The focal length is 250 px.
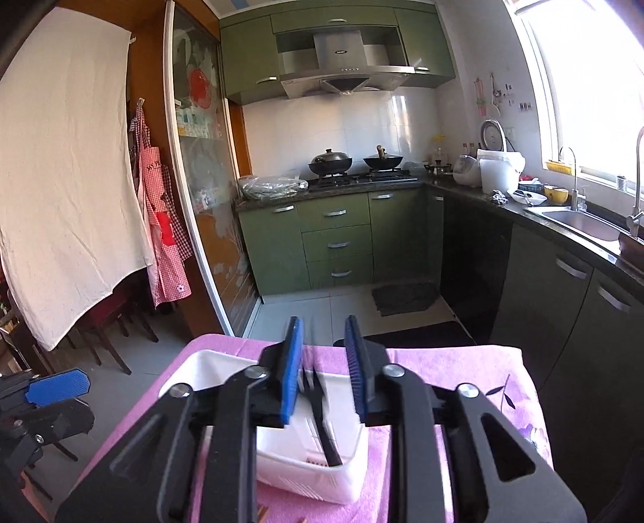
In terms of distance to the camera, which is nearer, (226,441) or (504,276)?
(226,441)

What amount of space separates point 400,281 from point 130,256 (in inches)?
70.48

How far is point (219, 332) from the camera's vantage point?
131.4cm

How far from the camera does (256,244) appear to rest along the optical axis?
170.7 centimetres

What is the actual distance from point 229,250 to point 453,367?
1.42 m

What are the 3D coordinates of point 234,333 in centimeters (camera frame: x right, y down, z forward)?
(-51.0, 40.7, 138.1)

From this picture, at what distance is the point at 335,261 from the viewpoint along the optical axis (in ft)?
5.79

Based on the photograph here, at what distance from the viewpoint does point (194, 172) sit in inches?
43.61

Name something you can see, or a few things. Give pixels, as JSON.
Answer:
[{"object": "holder", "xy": [322, 479]}]

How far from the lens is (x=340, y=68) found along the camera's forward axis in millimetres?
1283

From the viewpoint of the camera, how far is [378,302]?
170.5cm

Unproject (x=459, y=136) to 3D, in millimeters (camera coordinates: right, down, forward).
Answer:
(1109, -1021, 1547)

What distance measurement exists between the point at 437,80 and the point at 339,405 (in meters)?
2.24

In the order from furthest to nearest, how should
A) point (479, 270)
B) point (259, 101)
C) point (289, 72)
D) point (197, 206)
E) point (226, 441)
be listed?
point (259, 101)
point (289, 72)
point (197, 206)
point (479, 270)
point (226, 441)

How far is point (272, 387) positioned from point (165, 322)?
2.24 metres

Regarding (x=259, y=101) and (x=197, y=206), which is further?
(x=259, y=101)

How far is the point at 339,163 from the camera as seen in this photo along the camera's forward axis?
1639 mm

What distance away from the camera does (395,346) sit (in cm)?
129.7
